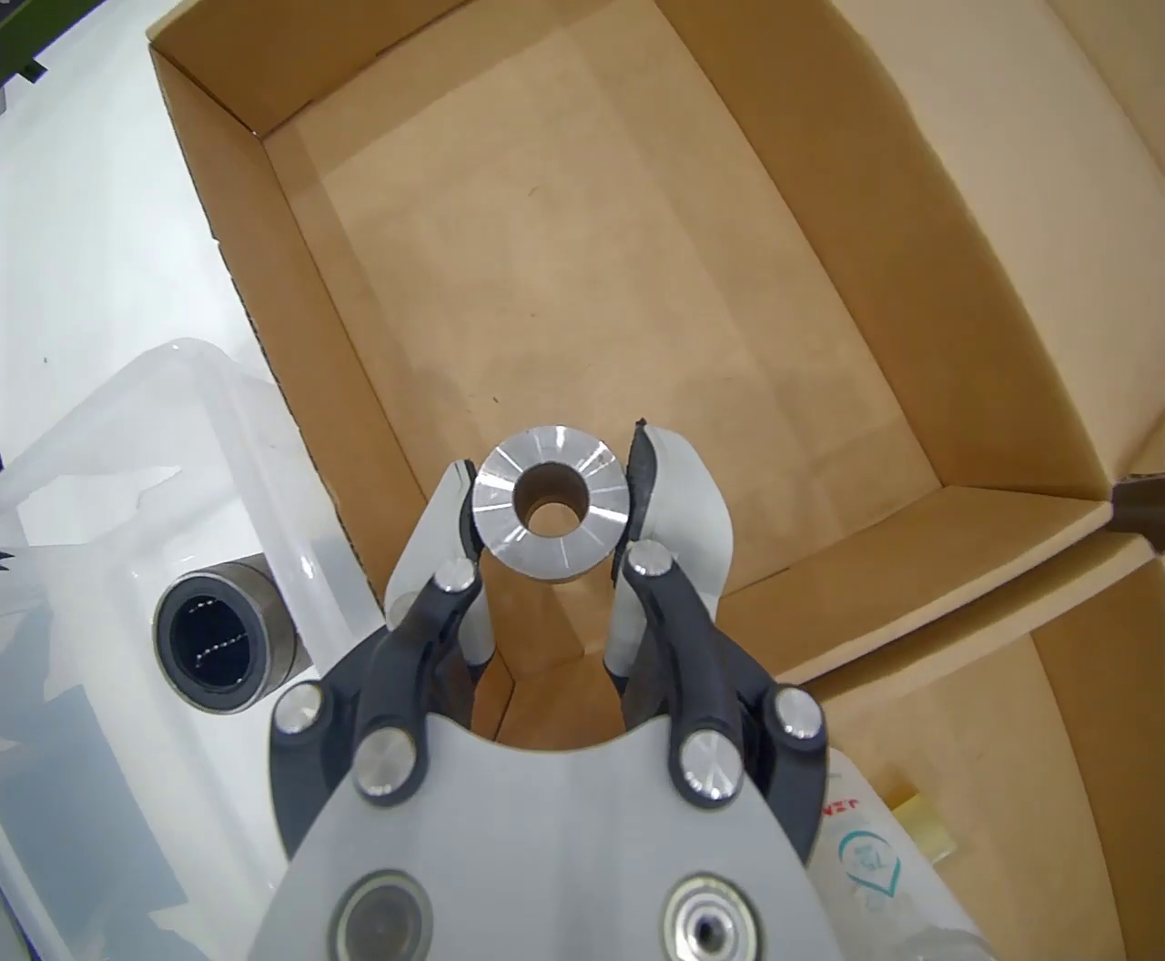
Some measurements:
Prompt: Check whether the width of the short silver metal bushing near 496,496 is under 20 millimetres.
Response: No.

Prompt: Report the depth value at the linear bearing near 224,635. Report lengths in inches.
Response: About 6.4 inches.

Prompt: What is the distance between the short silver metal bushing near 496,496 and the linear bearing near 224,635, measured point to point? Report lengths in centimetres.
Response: About 13.9 centimetres.

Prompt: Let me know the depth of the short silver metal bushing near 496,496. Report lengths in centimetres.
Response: About 10.8 centimetres.

